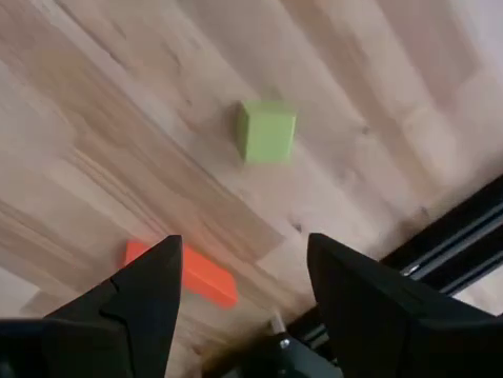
1. distance left right from fingers to the small green cube at <267, 131>?
1.9cm to the right
2. distance left right from fingers to the orange block at <195, 275>?
(A) 2.7cm to the right
(B) 2.7cm to the left
B
3. The orange block at <195, 275> is how far from the camera?
(A) 25.0cm
(B) 35.4cm
A
4. How far does the small green cube at <267, 131> lie from the point of view of this shot?
(A) 20.0cm
(B) 37.6cm
A
